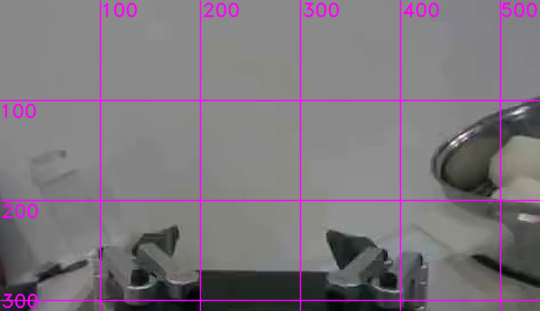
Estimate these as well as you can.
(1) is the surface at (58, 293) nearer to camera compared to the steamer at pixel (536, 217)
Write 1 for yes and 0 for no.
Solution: 0
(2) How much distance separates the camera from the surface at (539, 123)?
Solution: Around 489 mm
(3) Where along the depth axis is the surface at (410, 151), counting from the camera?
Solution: Around 727 mm
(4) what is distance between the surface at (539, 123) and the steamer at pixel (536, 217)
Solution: Around 248 mm
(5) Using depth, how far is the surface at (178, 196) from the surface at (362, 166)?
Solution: Around 361 mm
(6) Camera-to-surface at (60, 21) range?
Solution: Around 669 mm
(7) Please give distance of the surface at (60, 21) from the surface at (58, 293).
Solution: Around 484 mm
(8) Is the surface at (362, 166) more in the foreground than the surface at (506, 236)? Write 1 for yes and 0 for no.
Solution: 0
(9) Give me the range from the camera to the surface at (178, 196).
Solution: Around 743 mm
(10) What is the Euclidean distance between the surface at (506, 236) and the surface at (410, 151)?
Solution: Around 416 mm
